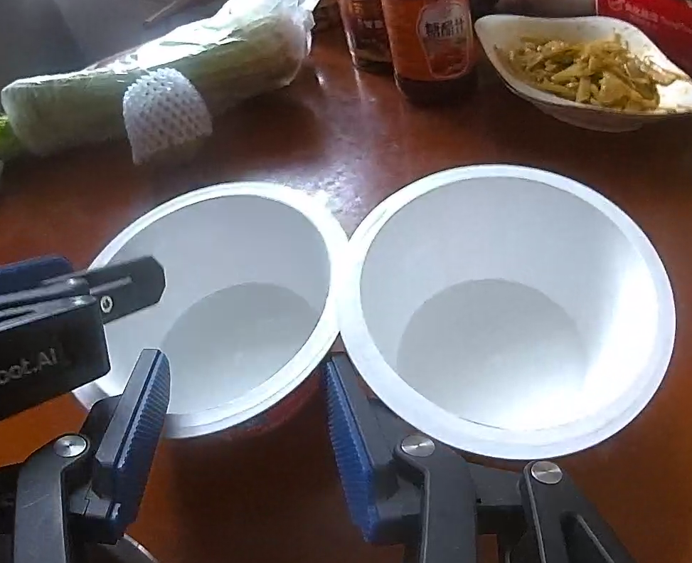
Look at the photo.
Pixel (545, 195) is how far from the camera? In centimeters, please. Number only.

15.2

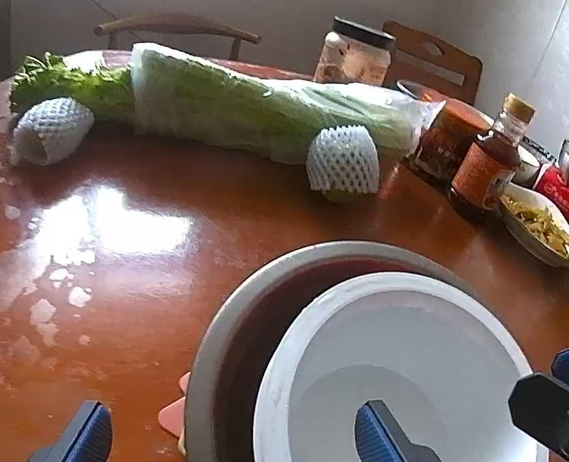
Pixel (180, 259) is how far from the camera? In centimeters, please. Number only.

25.5

